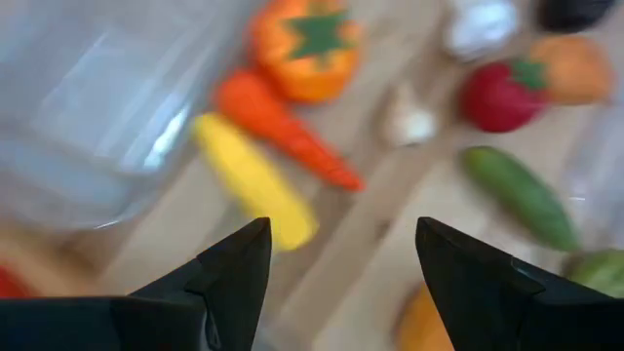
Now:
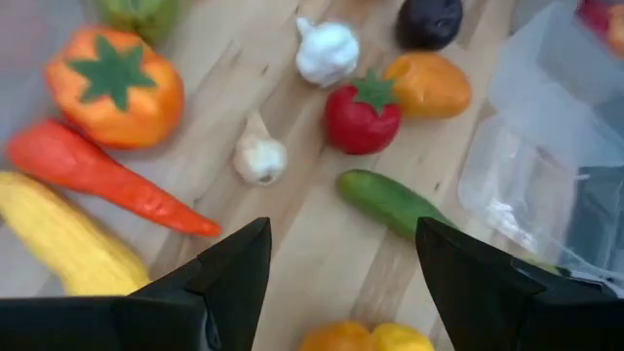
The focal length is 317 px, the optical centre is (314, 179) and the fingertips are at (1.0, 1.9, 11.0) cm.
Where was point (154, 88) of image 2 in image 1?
[346, 52]
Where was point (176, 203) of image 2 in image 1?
[330, 156]
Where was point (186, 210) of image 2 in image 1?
[337, 164]
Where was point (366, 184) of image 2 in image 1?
[491, 162]
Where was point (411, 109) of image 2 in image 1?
[553, 93]
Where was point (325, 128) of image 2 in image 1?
[459, 102]
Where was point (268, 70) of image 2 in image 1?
[414, 39]
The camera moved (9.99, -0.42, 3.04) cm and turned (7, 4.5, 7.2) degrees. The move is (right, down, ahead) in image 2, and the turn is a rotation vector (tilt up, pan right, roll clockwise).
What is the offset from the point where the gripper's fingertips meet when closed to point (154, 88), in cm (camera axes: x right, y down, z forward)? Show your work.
In image 1: (346, 52)
Lens distortion: small
Without the rotation = (346, 52) rotated by (-7, -4.5, -7.2) degrees = (307, 94)
Parallax in x = 307 - 154 = 153 px
Pixels from centre = 307 - 314 = -7 px
Depth = (focal length · move right - pixels from centre · move ahead) / parallax = (317 · 9.99 - (-7) · 3.04) / 153 = (3166.83 - (-21.28)) / 153 = 3188.11 / 153 = 20.8 cm
Right of the camera ≈ -10.6 cm
Down from the camera ≈ -6.1 cm
Offset = (right, down, depth) - fingertips = (-10.6, -6.1, 20.8) - (1.0, 1.9, 11.0) = (-11.6, -8.0, 9.8) cm
Between the fingers? no
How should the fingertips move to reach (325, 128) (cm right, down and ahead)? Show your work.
In image 1: (459, 102)
Lens distortion: small
Without the rotation = (459, 102) rotated by (-7, -4.5, -7.2) degrees = (419, 129)
Parallax in x = 419 - 325 = 94 px
Pixels from centre = 419 - 314 = 105 px
Depth = (focal length · move right - pixels from centre · move ahead) / parallax = (317 · 9.99 - 105 · 3.04) / 94 = (3166.83 - 319.2) / 94 = 2847.63 / 94 = 30.3 cm
Right of the camera = (x - centre x) · depth / focal length = (325 - 314) · 30.3 / 317 = 1.1 cm
Down from the camera = (y - centre y) · depth / focal length = (128 - 179) · 30.3 / 317 = -4.9 cm
Offset = (right, down, depth) - fingertips = (1.1, -4.9, 30.3) - (1.0, 1.9, 11.0) = (0.1, -6.8, 19.3) cm
Between the fingers? no
